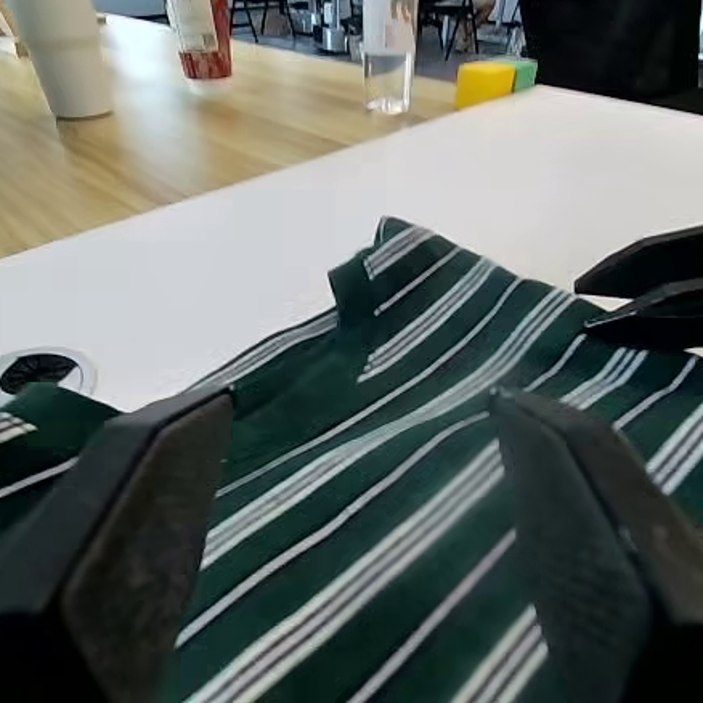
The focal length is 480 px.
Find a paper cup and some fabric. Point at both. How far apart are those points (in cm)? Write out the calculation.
Paper cup: at (195, 13), depth ≈ 54.6 cm
Fabric: at (463, 461), depth ≈ 18.2 cm
Difference in the image plane ≈ 47.0 cm
Depth difference = 54.6 - 18.2 = 36.4 cm
Total distance = sqrt(difference in the image plane^2 + depth difference^2) = sqrt(47.0^2 + 36.4^2) = 59.4 cm
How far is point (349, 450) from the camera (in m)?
0.188
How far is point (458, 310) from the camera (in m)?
0.242
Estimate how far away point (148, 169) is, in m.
0.417
